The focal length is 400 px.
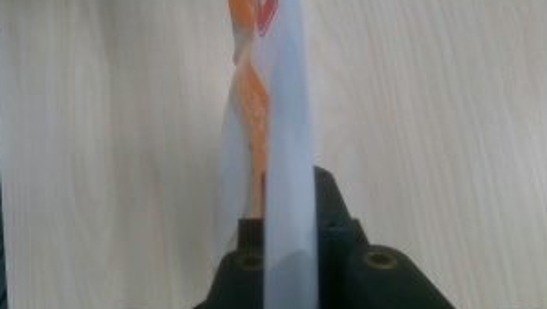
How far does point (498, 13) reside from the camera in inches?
14.24

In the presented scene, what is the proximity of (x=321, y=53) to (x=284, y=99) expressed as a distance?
0.852 feet

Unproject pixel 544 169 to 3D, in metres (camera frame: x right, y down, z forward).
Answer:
(0.230, 0.013, 0.345)

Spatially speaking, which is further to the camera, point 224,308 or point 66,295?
point 66,295

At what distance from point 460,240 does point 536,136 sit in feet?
0.383

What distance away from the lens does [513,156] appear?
0.342 m

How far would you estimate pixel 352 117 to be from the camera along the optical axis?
1.061 ft

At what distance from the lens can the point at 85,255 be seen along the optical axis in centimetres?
27.3

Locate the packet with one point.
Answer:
[264, 105]

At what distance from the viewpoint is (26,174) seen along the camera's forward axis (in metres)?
0.275

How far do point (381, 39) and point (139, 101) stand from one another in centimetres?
20.3

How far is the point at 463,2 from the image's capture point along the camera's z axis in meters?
0.358

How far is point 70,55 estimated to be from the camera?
29.4 cm

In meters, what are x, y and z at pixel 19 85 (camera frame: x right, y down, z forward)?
(-0.186, -0.051, 0.284)

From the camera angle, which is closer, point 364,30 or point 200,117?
point 200,117

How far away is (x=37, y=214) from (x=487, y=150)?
0.355 meters

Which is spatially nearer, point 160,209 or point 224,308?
point 224,308

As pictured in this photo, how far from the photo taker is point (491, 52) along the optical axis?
354mm
